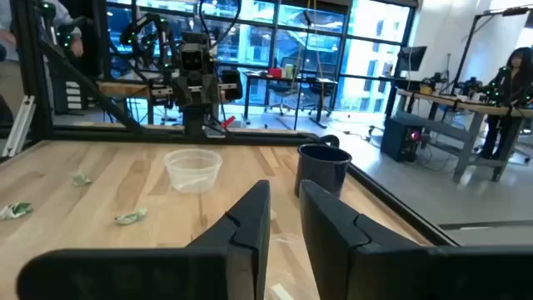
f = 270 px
To avoid the small green scrap near 127,219, does the gripper need to move down or up in the image? Answer: up
The black cup near 313,162 stays where it is. Does the small green scrap near 127,219 need to be moved left or right to reach it? Answer: right
Answer up or down. In the frame, which way is the black cup near 313,162 from the small green scrap near 127,219? Answer: up
